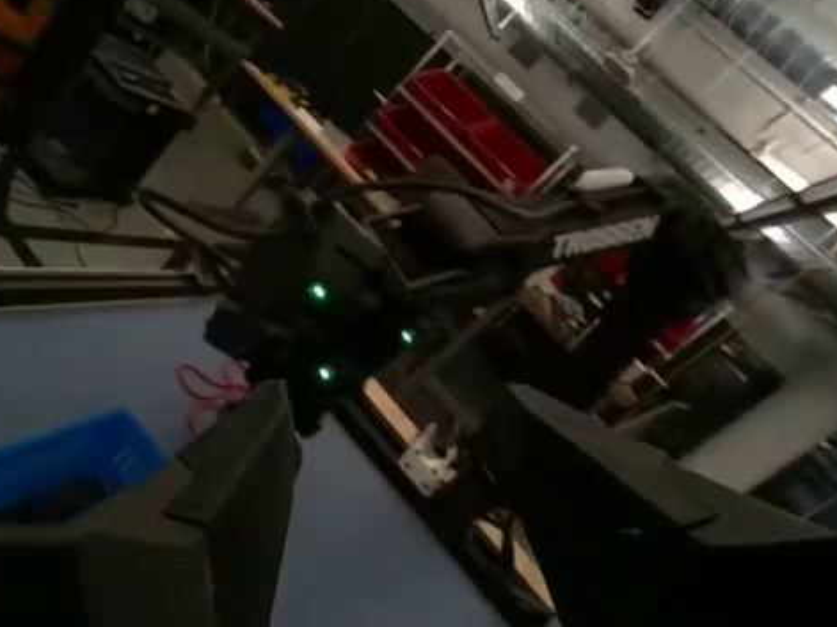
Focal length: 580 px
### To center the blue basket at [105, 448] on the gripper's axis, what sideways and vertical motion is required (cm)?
left: 15.4, down: 13.5

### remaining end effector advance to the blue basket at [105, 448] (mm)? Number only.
192

